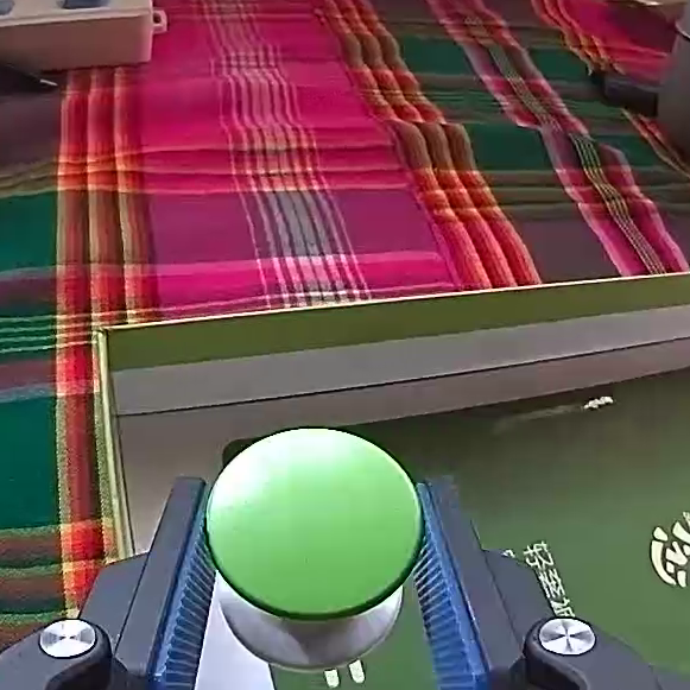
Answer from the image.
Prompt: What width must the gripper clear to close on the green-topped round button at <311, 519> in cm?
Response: 3.2

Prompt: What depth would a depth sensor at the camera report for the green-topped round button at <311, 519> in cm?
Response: 10.7

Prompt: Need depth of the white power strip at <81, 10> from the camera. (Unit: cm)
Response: 27.8

